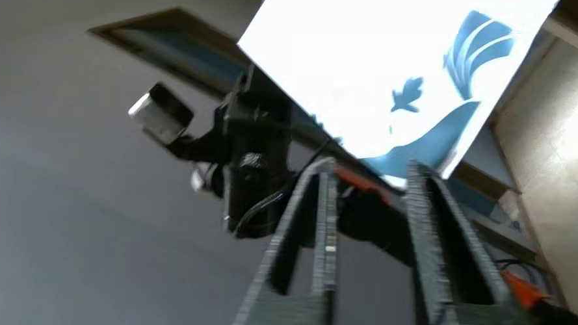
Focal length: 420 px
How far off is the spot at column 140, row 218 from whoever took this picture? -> 103.3 cm
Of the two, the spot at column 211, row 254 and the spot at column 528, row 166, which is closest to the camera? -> the spot at column 211, row 254
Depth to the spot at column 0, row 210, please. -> 92.1 cm
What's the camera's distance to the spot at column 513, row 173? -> 217.0 cm
